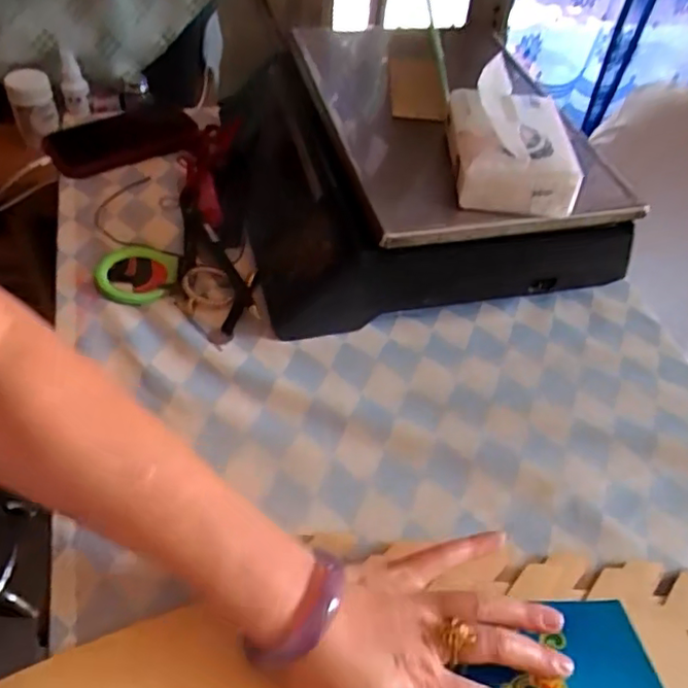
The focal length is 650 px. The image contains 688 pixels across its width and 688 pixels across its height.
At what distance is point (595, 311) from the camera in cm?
60.0

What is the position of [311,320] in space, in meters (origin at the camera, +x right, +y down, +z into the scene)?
(-0.027, -0.019, 0.545)

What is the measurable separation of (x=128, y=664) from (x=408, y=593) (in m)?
0.16

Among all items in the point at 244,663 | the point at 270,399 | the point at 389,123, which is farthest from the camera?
the point at 389,123

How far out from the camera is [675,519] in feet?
1.53

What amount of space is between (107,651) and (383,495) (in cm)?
19.8

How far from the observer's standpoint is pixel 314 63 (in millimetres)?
754

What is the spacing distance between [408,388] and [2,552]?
3.376 ft

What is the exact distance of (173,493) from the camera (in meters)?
0.32

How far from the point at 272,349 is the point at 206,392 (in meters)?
0.07

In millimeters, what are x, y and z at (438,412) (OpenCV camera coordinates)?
(73, 53, 504)

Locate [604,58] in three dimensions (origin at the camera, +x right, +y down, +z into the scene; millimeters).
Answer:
(730, -802, 1817)

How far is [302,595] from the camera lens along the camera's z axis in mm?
337

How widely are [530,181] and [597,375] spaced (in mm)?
175

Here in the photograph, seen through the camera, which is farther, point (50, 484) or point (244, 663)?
point (244, 663)

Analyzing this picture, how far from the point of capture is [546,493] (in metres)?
0.47

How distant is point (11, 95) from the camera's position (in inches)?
34.55

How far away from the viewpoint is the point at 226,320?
0.55 meters

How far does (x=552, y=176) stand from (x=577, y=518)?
0.25m

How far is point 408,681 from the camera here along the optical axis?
341mm

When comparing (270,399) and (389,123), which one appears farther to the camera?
(389,123)

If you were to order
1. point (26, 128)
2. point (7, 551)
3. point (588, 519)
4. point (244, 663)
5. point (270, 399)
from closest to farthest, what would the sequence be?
point (244, 663), point (588, 519), point (270, 399), point (26, 128), point (7, 551)

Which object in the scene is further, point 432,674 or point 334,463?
point 334,463
